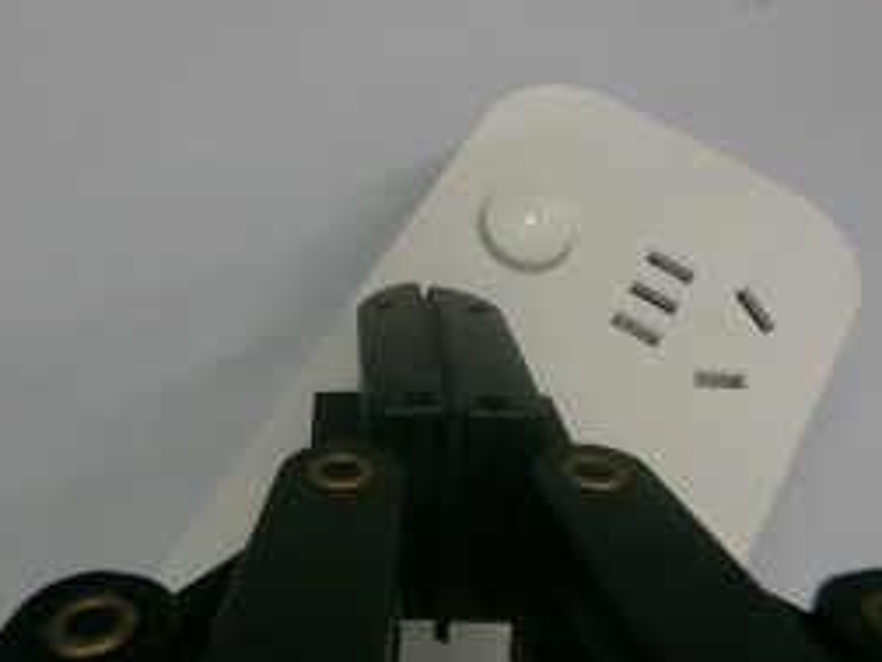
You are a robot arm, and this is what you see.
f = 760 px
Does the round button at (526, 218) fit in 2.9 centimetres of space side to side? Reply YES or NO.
YES
